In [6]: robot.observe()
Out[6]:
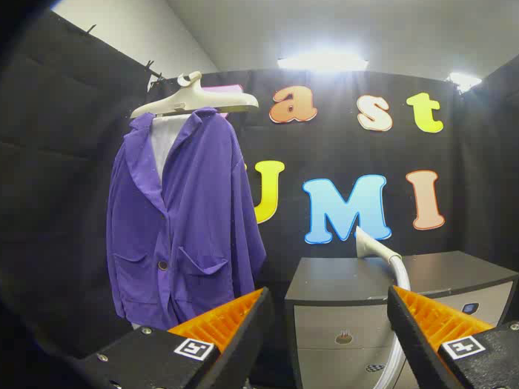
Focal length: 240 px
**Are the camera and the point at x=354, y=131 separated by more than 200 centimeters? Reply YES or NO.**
NO

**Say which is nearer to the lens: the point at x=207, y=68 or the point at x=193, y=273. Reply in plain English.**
The point at x=193, y=273.

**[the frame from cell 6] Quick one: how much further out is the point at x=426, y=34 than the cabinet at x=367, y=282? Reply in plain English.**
by 115.9 centimeters

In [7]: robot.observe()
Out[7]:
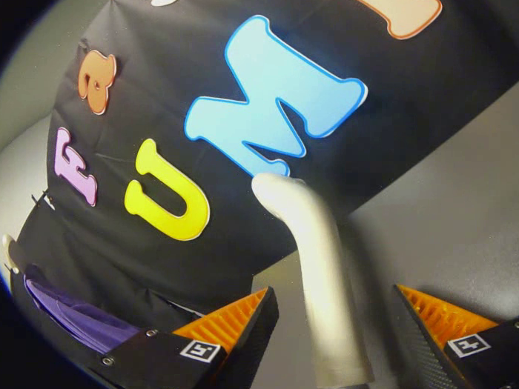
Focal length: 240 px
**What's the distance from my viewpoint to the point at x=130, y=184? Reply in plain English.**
Approximately 70.8 centimeters.

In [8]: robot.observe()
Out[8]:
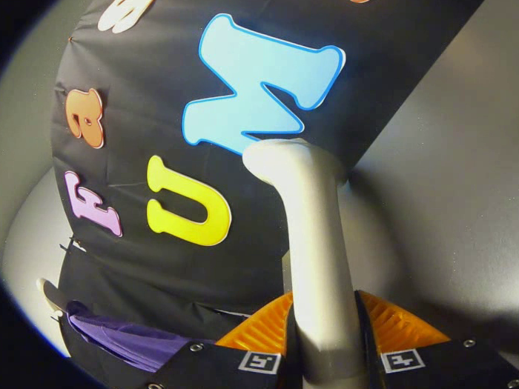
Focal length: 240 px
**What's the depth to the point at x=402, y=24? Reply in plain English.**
Looks like 29.0 centimeters.

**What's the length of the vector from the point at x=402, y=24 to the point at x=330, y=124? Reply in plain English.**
Somewhere around 29.2 centimeters.

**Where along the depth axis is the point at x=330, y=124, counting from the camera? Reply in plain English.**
It's 46.5 centimeters away.

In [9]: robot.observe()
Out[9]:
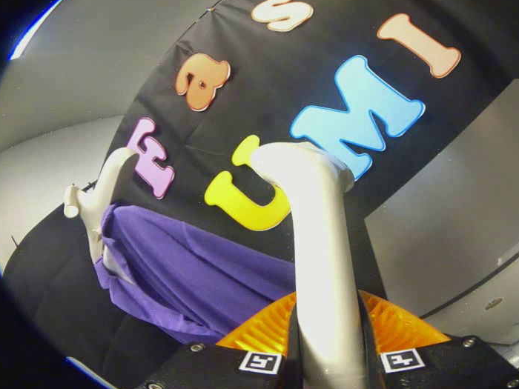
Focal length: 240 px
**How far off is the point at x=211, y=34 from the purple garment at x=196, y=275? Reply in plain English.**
About 92.4 centimeters, straight-line.

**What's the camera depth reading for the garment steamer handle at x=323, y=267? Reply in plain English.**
Around 11.8 centimeters.

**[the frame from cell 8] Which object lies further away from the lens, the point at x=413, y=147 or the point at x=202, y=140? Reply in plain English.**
The point at x=202, y=140, it's more distant.

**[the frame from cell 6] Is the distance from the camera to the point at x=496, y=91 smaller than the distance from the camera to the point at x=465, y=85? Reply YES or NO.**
YES

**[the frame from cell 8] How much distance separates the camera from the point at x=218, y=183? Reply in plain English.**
That's 63.6 centimeters.

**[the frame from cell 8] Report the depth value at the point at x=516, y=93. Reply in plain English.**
Around 7.8 centimeters.

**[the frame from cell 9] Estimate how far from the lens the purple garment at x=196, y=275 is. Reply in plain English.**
Its depth is about 32.5 centimeters.

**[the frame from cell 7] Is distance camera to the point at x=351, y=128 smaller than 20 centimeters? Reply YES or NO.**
NO

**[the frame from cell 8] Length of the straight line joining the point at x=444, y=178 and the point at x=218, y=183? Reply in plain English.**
Close to 55.2 centimeters.

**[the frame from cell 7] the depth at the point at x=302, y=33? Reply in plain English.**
Around 35.5 centimeters.

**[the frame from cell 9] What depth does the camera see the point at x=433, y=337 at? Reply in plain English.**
6.5 centimeters or so.

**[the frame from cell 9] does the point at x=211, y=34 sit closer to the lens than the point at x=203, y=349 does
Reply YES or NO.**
NO

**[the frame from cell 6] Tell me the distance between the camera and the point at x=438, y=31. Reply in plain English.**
About 148.1 centimeters.

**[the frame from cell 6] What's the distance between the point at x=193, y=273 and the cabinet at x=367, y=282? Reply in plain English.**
Somewhere around 36.0 centimeters.

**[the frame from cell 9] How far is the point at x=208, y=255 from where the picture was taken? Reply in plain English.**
31.9 centimeters from the camera.

